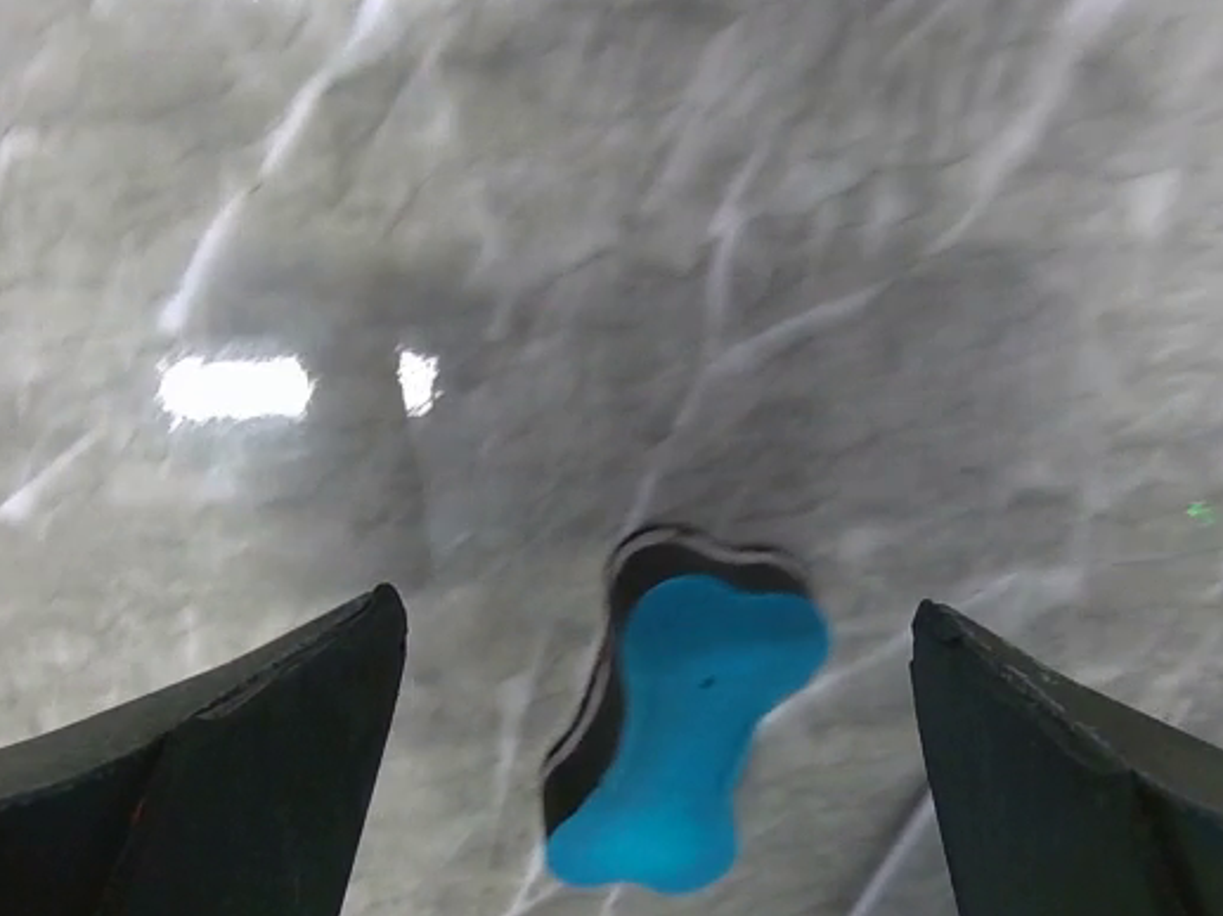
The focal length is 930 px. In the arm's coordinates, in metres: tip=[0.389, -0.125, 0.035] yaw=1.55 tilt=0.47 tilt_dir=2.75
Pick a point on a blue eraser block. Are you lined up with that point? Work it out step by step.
Blue eraser block: pixel (713, 656)
Spot straight below the gripper: (653, 613)
Gap right in the image ≈ 0.010 m
Gap up in the image ≈ -0.009 m
Image right, in the arm's axes = (cos(yaw), sin(yaw)) = (cos(1.55), sin(1.55)) = (0.021, 1.000)
Image up, in the arm's axes = (-sin(yaw), cos(yaw)) = (-1.000, 0.021)
Move = gap right * image right + gap up * image up = 0.010 * (0.021, 1.000) + (-0.009) * (-1.000, 0.021) = (0.009, 0.010) m
Goal = tip + move = (0.389, -0.125) + (0.009, 0.010) = (0.398, -0.115) m
Length of the move = sqrt(0.009^2 + 0.010^2) = 0.013 m
Lined up (within 0.02 m)? 0.013 < 0.02, so yes
